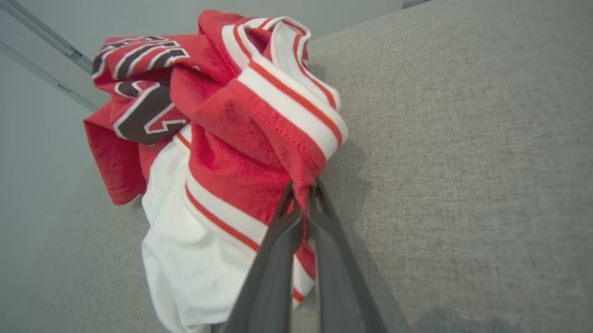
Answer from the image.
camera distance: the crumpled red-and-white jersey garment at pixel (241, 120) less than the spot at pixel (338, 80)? yep
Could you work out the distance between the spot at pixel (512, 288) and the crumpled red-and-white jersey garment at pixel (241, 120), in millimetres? It comes to 124 mm.
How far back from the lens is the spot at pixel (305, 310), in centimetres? 10.4 cm or so.
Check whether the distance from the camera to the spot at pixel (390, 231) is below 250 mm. yep
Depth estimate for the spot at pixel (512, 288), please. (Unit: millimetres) 80 mm from the camera.
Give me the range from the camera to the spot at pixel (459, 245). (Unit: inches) Close to 3.7 in.
